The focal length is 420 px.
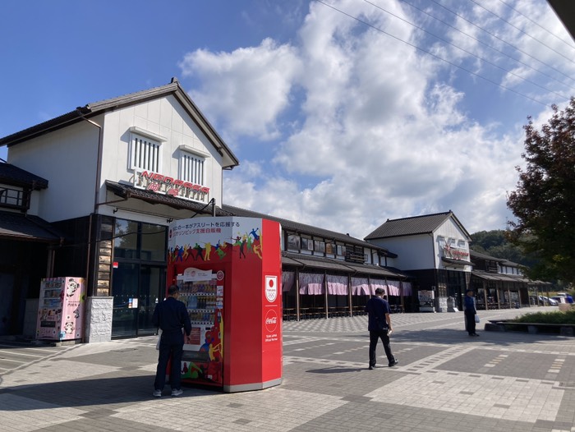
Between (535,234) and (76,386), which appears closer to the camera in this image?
(76,386)

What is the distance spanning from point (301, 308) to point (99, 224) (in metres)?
15.6

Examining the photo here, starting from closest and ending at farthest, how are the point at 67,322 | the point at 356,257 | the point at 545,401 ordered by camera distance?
the point at 545,401 < the point at 67,322 < the point at 356,257

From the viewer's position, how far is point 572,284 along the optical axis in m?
18.3

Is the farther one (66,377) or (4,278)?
(4,278)

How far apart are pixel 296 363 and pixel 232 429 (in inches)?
197

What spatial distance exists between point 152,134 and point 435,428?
15352 mm

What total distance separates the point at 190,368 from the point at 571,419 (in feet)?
18.6

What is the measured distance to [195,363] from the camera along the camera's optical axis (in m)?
7.29

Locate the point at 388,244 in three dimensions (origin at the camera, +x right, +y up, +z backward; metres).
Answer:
(10.68, -3.01, -44.59)

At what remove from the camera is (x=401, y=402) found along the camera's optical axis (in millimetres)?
6125

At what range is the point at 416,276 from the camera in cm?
4097

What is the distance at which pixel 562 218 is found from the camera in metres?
17.3

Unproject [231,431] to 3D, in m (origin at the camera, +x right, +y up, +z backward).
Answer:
(-0.66, -2.52, -4.91)

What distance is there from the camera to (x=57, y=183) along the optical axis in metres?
16.7

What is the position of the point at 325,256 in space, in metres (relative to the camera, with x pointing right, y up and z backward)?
(2.96, -3.15, -32.56)

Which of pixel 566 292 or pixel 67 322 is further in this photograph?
pixel 566 292

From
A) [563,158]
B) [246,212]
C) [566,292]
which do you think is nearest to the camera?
[563,158]

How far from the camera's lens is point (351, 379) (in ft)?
25.6

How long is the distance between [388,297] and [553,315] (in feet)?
65.7

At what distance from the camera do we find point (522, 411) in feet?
18.7

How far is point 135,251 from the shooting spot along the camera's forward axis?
53.8 ft

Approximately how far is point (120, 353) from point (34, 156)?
35.6ft
